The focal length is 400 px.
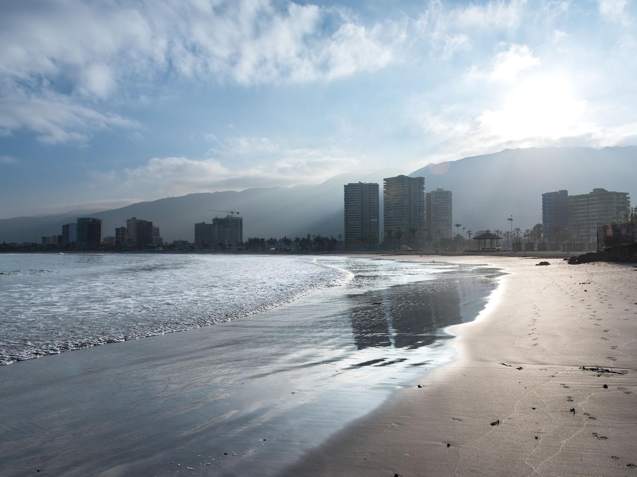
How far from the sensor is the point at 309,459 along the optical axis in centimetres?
296

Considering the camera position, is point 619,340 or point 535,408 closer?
point 535,408

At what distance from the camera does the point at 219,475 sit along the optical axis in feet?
8.93

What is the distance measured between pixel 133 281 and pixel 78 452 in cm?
2236

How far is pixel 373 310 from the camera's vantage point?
38.1 feet

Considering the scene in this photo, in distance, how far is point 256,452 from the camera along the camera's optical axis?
306 cm

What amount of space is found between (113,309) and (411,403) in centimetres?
1095

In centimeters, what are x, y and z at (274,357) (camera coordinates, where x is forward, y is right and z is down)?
(647, -72, 193)

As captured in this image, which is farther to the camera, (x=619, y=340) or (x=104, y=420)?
(x=619, y=340)

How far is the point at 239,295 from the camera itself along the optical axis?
52.8 feet

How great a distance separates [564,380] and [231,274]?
1097 inches

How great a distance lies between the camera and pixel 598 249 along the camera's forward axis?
123 ft

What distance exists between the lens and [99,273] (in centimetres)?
3362

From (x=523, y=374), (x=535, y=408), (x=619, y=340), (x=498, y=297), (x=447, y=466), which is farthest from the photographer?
(x=498, y=297)

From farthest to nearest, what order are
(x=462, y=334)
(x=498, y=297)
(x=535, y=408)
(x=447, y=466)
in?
(x=498, y=297)
(x=462, y=334)
(x=535, y=408)
(x=447, y=466)

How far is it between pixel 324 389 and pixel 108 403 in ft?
7.94

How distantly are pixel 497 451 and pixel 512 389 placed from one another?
1.70m

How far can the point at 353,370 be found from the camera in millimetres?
5543

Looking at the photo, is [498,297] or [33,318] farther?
[498,297]

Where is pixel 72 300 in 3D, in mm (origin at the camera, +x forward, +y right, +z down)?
(14750, -9184, 2332)

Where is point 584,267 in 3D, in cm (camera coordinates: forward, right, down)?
(3012, 1980, 217)

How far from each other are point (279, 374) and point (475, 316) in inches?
266

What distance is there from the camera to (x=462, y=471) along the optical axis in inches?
104
